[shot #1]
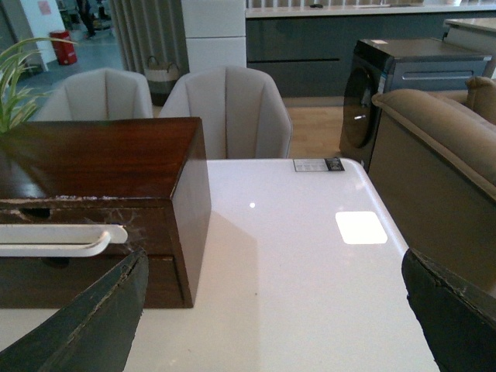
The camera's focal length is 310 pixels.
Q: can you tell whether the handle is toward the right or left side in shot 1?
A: Left
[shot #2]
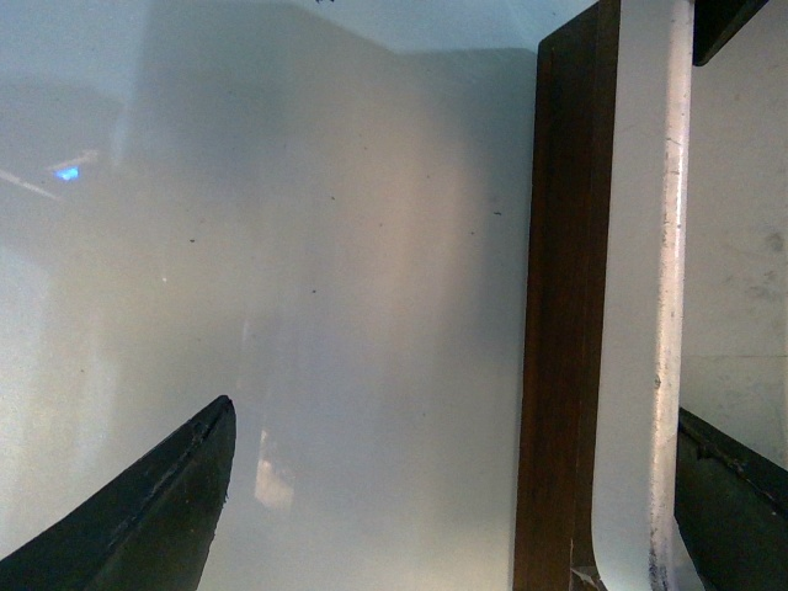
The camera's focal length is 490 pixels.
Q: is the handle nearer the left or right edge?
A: Right
